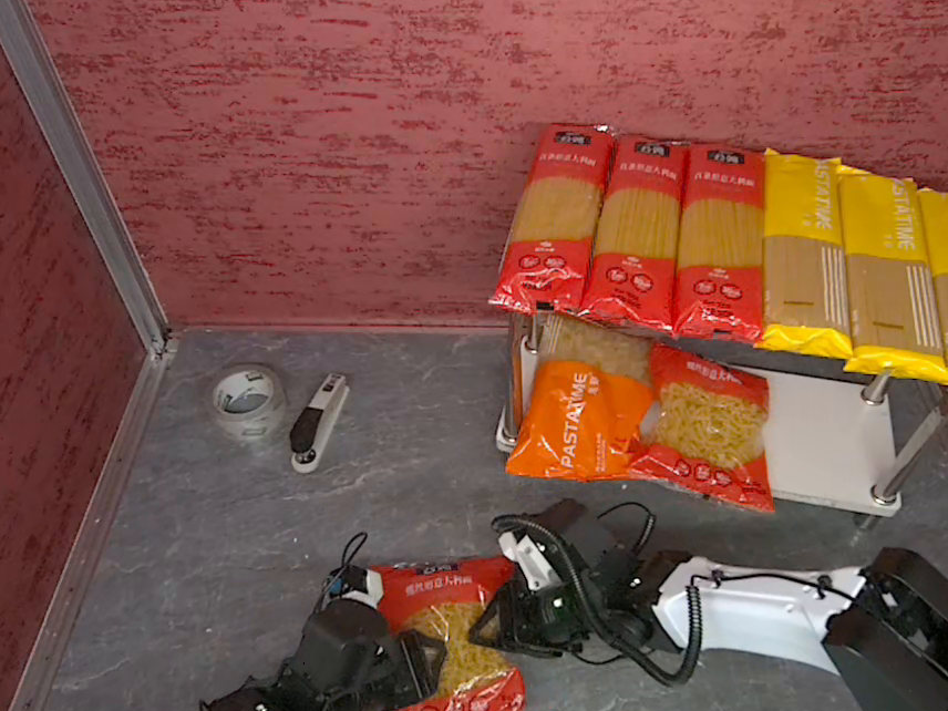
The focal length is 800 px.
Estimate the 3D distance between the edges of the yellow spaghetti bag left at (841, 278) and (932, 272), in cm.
8.6
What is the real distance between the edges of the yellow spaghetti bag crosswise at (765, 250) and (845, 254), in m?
0.078
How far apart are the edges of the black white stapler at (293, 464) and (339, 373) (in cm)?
14.4
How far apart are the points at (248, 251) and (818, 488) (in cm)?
83.7
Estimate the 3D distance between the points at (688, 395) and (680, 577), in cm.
38.6
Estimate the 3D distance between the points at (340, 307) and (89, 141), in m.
0.394
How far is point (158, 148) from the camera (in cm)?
102.3
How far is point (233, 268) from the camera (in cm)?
117.9
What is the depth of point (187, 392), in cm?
116.0
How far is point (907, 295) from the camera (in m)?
0.759
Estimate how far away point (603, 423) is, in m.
0.990
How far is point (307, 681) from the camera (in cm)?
65.9
